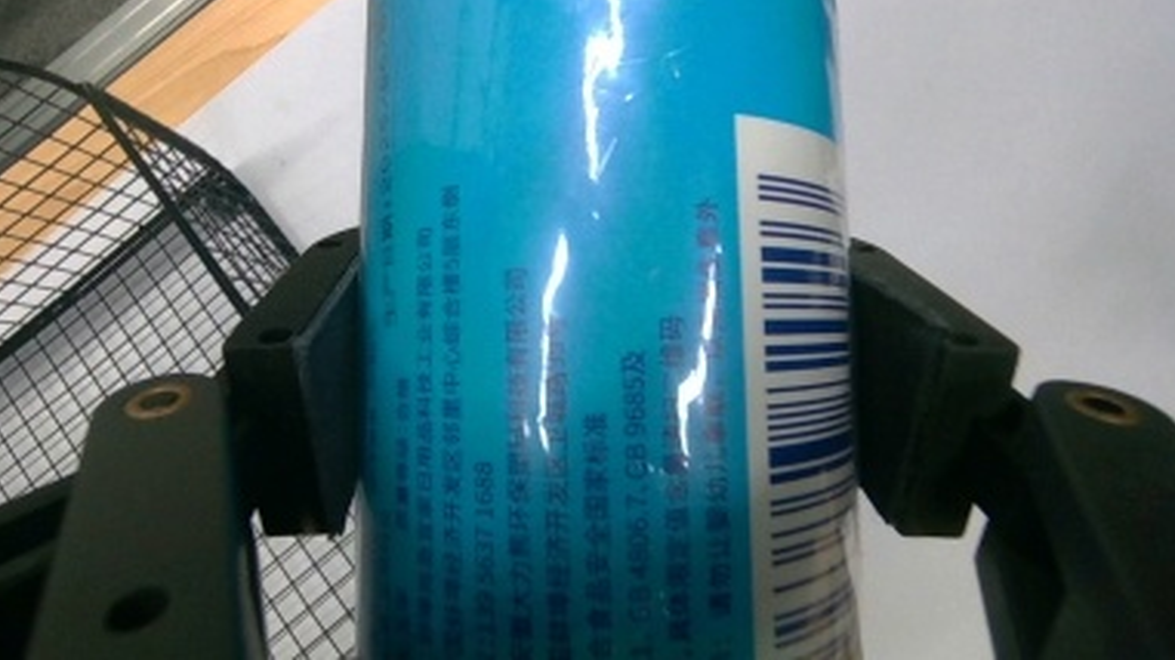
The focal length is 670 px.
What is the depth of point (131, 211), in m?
0.330
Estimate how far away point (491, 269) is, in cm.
7.0
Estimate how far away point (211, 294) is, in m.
0.321
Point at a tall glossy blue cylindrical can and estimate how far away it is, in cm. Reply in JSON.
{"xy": [606, 501], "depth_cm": 6.5}
